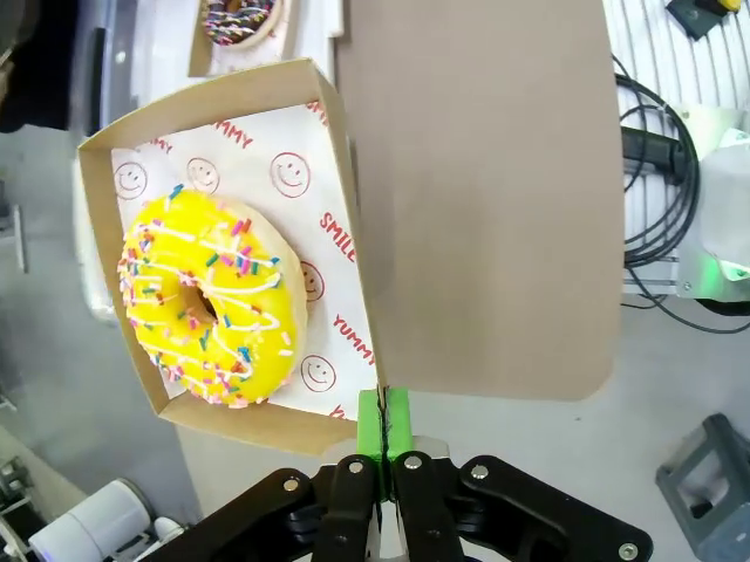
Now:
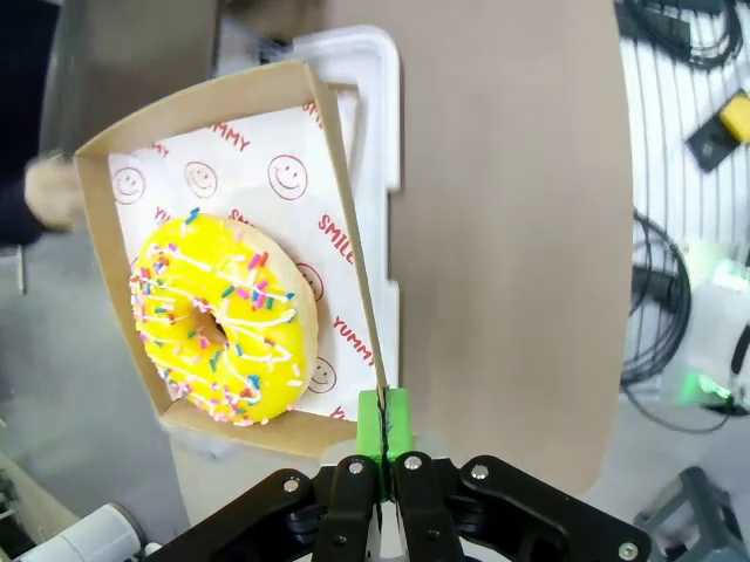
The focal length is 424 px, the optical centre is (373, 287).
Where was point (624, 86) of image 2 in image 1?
out of view
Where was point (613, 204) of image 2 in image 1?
[584, 34]
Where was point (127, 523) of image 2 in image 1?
[135, 498]
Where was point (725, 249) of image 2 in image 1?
[730, 116]
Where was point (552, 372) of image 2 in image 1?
[539, 230]
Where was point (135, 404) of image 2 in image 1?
[137, 374]
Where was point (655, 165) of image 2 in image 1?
[638, 30]
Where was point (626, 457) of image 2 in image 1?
[645, 402]
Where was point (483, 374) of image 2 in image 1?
[455, 237]
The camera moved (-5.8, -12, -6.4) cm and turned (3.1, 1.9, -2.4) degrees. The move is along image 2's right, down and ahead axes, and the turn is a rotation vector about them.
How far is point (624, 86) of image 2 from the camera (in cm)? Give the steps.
Same point in image 1: out of view, so can't triangulate
Depth by eye ≈ 36.0 cm
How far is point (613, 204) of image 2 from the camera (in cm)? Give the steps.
Same point in image 1: (584, 34)
Lens distortion: too large to triangulate
Depth by eye ≈ 38.6 cm
